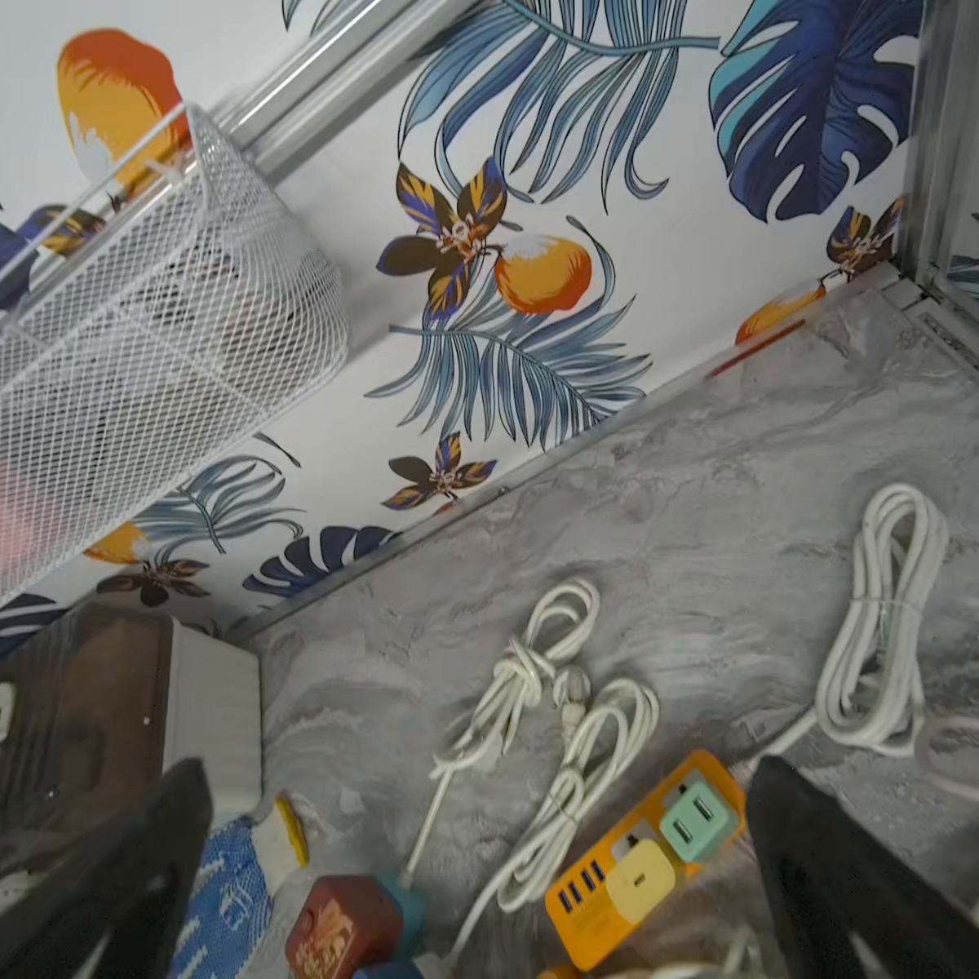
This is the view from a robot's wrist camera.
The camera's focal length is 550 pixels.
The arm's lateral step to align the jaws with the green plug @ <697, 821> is 13.9 centimetres right.
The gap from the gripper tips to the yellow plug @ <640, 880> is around 35.1 centimetres.
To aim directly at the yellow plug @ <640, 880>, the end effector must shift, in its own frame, down.
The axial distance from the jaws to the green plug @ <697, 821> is 17.3 centimetres.
